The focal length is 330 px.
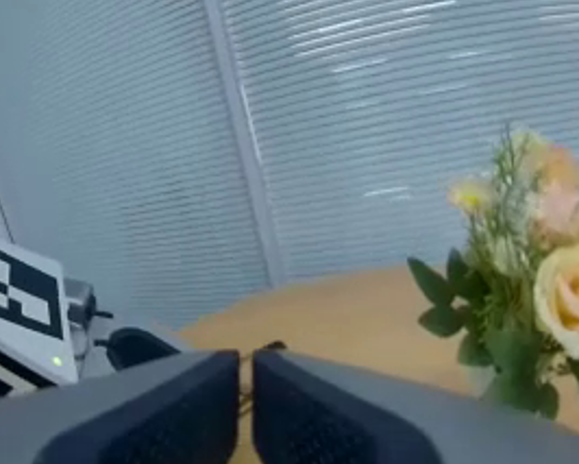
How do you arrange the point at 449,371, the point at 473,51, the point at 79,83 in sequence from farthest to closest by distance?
the point at 79,83 → the point at 473,51 → the point at 449,371

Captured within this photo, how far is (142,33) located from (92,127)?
322mm

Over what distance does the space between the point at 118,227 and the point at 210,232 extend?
1.038ft

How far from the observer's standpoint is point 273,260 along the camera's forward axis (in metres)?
0.90

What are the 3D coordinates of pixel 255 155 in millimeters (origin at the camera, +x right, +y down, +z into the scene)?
(-83, -192, 809)

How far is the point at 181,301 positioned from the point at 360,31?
0.92 metres

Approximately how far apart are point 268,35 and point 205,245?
0.59 metres

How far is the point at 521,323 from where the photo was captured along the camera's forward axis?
0.15 meters

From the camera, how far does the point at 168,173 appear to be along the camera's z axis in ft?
2.82

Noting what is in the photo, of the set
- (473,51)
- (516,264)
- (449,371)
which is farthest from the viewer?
(473,51)

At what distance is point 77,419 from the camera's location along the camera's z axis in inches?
2.23

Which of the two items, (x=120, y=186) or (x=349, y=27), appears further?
(x=120, y=186)

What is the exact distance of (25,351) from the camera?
4.81 inches

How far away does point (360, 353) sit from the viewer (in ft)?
1.67

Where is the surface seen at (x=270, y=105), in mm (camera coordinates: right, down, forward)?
(-41, -308, 762)

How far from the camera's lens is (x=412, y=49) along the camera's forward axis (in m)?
0.67

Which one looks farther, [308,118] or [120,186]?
[120,186]

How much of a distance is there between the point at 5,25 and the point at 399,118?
1.31m

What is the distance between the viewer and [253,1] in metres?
0.67

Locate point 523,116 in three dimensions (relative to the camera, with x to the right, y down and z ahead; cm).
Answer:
(56.0, -25.3, 67.7)

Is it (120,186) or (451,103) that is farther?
(120,186)

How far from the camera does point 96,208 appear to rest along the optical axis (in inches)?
36.80

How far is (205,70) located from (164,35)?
15.6cm
